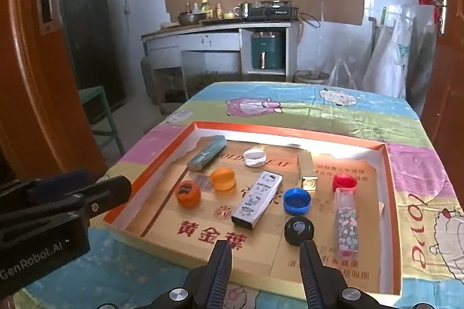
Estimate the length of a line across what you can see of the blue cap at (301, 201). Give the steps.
Physical size ≈ 3.0 cm
Endpoints: (283, 201), (311, 201)
Size in pixels = 311 − 283 = 28 px
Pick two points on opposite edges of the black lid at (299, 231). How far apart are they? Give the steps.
Physical size ≈ 3.0 cm
Endpoints: (284, 231), (314, 231)
Size in pixels = 314 − 284 = 30 px
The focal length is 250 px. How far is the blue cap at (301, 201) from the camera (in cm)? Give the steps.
Depth = focal length × physical size / size in pixels = 250 × 3.0 / 28 = 26.8 cm
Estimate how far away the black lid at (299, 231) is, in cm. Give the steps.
Depth = focal length × physical size / size in pixels = 250 × 3.0 / 30 = 25.0 cm
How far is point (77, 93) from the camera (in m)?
0.27
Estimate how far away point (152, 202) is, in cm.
28.6
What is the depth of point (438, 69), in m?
0.72
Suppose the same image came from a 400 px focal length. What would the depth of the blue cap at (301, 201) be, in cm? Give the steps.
Depth = focal length × physical size / size in pixels = 400 × 3.0 / 28 = 42.9 cm
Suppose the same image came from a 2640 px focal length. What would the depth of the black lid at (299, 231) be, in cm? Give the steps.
Depth = focal length × physical size / size in pixels = 2640 × 3.0 / 30 = 264.0 cm
